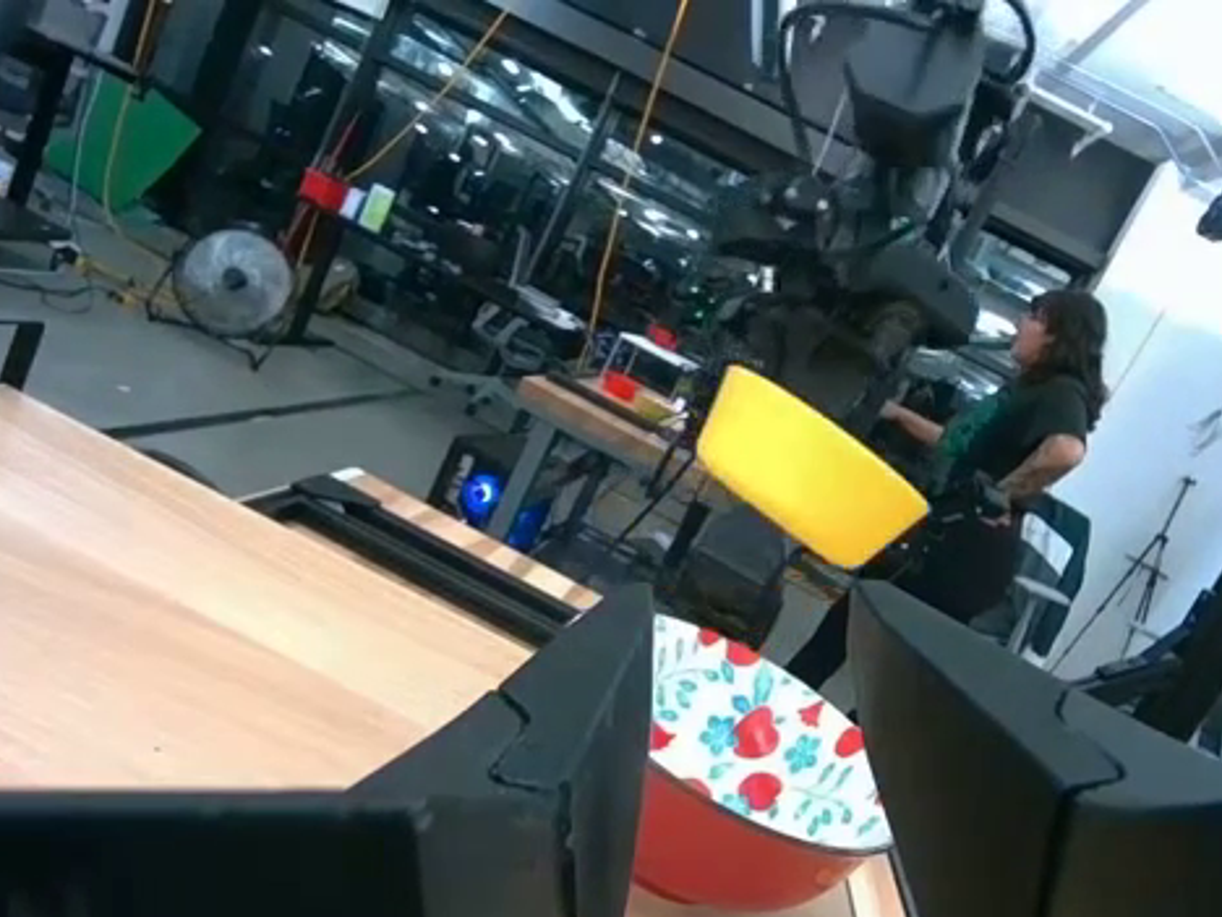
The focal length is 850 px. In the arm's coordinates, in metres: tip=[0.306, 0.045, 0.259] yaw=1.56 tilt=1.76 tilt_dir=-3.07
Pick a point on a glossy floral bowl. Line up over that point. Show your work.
Glossy floral bowl: pixel (771, 839)
Spot straight below the gripper: below the image
Error right in the image ≈ 0.047 m
Error up in the image ≈ 0.094 m
Image right, in the arm's axes = (cos(yaw), sin(yaw)) = (cos(1.56), sin(1.56)) = (0.011, 1.000)
Image up, in the arm's axes = (-sin(yaw), cos(yaw)) = (-1.000, 0.011)
Move = error right × image right + error up × image up = 0.047 × (0.011, 1.000) + 0.094 × (-1.000, 0.011) = (-0.093, 0.048) m
Target = tip + move = (0.306, 0.045) + (-0.093, 0.048) = (0.213, 0.093) m
Distance to move = √((-0.093)² + 0.048²) = 0.105 m
Lined up before the move (within 0.02 m)? 0.105 ≥ 0.02, so no
